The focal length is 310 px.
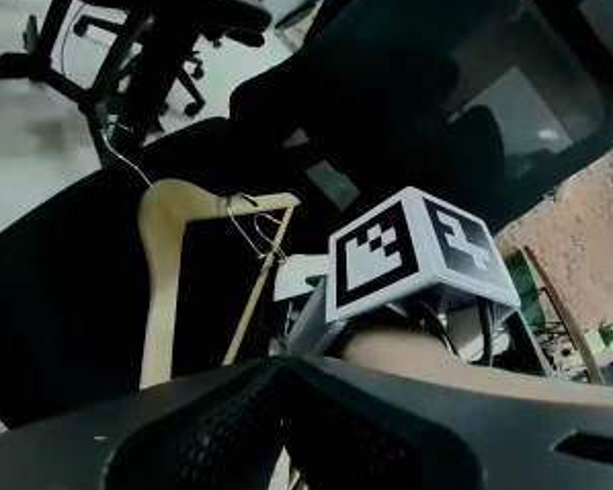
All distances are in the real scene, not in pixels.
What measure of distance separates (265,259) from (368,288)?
21.7 centimetres

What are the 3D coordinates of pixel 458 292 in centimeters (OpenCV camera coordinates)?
(7.2, 2.4, 14.3)

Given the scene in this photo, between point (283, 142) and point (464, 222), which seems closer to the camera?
point (464, 222)

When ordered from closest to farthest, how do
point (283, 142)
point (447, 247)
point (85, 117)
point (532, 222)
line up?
1. point (447, 247)
2. point (283, 142)
3. point (85, 117)
4. point (532, 222)

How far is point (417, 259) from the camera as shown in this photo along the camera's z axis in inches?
5.63

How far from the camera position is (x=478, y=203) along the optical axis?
500 millimetres

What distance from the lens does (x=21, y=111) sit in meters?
0.63

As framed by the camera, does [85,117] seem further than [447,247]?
Yes

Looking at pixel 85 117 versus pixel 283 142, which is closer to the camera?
pixel 283 142

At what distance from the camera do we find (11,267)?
0.16 metres

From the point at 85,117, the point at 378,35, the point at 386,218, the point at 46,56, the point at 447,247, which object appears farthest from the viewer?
the point at 85,117

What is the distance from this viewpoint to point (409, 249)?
0.490ft

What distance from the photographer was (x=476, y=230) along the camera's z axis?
6.92 inches

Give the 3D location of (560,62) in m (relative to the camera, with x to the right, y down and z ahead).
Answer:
(0.409, -0.269, 0.362)

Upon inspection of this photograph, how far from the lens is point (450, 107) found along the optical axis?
1.387 ft

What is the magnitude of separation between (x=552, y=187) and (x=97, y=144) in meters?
1.14

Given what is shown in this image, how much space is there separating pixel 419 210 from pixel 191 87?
4.337ft

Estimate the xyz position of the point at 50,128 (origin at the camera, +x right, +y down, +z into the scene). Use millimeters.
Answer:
(-747, -319, 691)

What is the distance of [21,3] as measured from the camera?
0.73 metres

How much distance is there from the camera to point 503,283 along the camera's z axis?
15.2 centimetres

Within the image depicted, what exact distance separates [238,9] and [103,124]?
77.6 centimetres

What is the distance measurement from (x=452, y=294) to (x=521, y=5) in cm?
48.1

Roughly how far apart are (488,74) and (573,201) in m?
4.39
